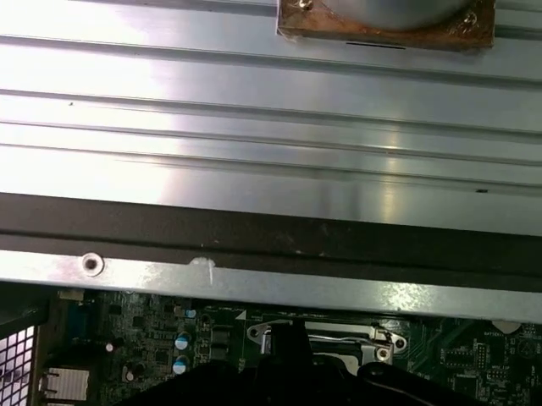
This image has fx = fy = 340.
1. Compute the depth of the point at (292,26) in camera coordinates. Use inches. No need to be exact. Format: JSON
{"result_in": 9}
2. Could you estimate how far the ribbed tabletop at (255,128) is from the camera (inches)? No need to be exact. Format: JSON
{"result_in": 10}
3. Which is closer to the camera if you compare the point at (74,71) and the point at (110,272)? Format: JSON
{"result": "point at (110,272)"}
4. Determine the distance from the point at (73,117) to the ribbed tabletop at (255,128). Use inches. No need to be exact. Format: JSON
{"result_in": 5}
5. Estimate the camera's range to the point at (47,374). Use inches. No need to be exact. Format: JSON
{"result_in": 7}
